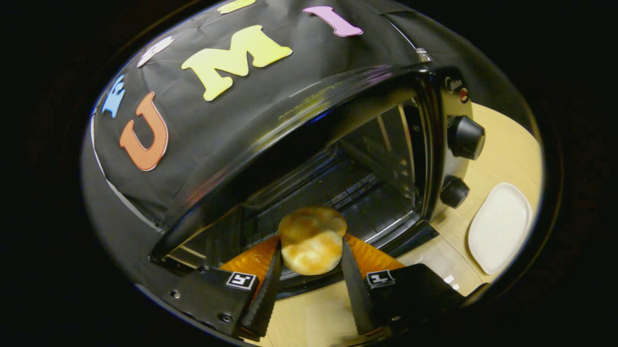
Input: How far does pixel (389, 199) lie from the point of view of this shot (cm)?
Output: 19.4 cm from the camera.
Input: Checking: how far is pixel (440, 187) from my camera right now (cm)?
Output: It's about 10.0 cm away.
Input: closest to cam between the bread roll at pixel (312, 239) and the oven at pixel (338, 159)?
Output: The bread roll is nearer the lens.
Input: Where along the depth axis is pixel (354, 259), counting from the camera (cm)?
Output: Pixel (354, 259) sits about 8.9 cm away.
